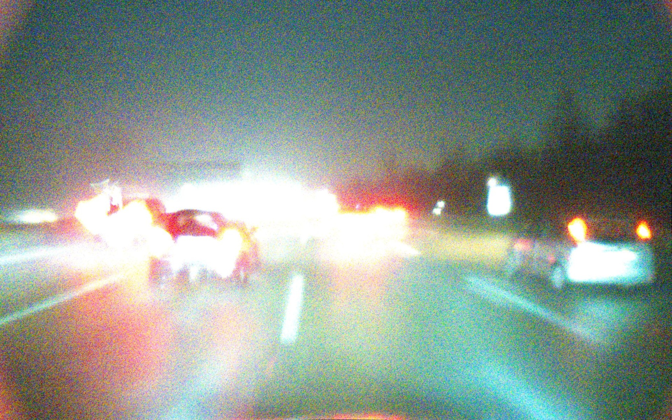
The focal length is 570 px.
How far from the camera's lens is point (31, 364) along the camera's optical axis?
545 centimetres

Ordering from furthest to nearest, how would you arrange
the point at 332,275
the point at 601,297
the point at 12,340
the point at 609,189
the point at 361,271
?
the point at 609,189
the point at 361,271
the point at 332,275
the point at 601,297
the point at 12,340

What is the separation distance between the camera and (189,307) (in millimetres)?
8512

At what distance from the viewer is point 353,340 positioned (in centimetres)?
656

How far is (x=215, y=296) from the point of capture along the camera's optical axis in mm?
9277

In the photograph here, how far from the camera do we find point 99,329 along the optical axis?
707 cm

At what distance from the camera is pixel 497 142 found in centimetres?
4787

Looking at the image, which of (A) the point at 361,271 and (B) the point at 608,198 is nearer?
(A) the point at 361,271

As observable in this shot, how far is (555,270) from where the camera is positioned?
10340 millimetres

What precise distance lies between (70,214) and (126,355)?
10784 mm

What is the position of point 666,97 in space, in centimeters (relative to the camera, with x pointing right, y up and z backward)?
(1975, 629, -3435)

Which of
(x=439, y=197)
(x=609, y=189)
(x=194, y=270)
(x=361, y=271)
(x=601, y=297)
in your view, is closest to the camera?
(x=194, y=270)

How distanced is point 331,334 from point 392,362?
1340 mm

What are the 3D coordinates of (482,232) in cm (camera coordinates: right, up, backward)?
(1209, -210, -4836)

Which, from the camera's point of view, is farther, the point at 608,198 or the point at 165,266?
the point at 608,198

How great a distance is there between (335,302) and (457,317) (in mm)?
2082

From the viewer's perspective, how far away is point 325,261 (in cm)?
1537

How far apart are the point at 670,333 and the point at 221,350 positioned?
5.51m

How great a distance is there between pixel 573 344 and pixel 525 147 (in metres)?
43.3

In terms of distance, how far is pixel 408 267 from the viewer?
14386 millimetres

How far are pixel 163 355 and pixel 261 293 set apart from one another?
4.02 meters

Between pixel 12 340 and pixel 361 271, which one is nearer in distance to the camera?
pixel 12 340

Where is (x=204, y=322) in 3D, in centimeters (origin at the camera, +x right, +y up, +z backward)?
(-178, -144, -736)
